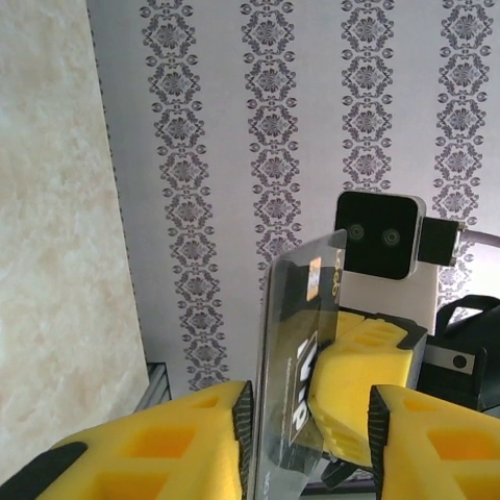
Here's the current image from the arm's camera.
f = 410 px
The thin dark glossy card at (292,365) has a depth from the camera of 11 cm.
